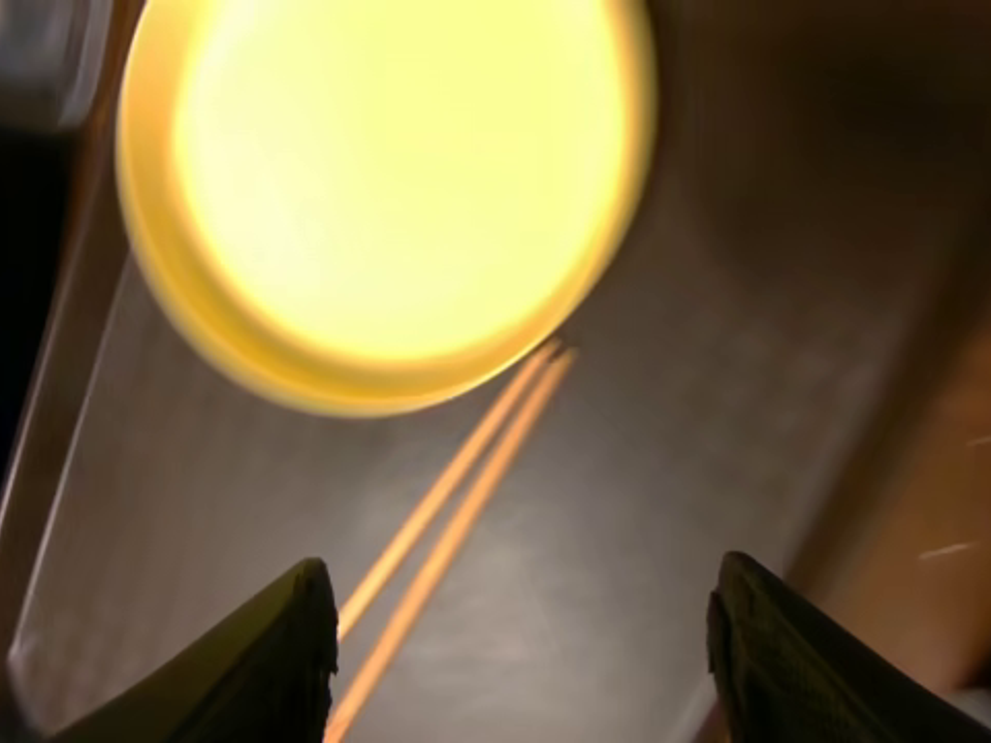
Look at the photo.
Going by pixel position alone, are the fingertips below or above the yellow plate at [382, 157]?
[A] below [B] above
[A] below
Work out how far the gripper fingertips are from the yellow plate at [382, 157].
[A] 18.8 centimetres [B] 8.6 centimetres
[A] 18.8 centimetres
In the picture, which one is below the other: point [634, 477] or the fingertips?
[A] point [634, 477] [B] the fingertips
[B] the fingertips
